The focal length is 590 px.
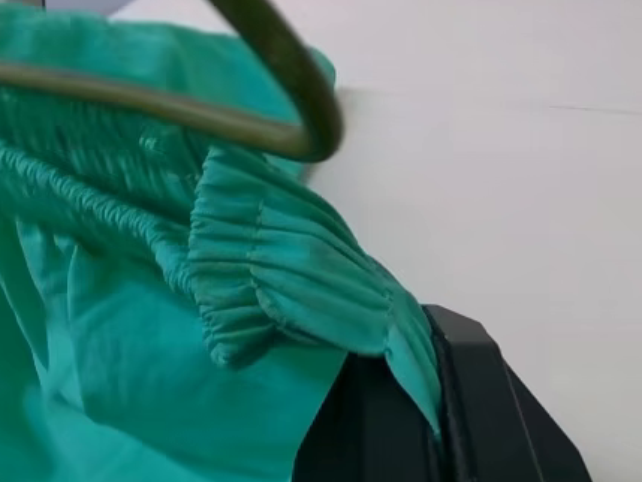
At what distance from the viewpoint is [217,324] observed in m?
0.078

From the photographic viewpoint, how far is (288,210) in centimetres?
8.3

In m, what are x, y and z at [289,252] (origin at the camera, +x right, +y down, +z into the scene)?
(-0.004, 0.002, 0.078)

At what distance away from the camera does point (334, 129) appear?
0.264 feet

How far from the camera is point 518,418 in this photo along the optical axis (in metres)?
0.063

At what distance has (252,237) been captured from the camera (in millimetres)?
80

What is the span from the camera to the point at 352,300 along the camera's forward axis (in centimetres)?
7.4

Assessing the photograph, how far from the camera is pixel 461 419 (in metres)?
0.063

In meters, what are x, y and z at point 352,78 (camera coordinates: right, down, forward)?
(0.021, -0.105, 0.387)

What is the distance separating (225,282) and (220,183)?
0.014 metres

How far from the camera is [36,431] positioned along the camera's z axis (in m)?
0.195

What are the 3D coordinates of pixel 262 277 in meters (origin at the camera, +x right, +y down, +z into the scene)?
(-0.007, 0.005, 0.076)

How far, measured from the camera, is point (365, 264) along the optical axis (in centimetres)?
8.1
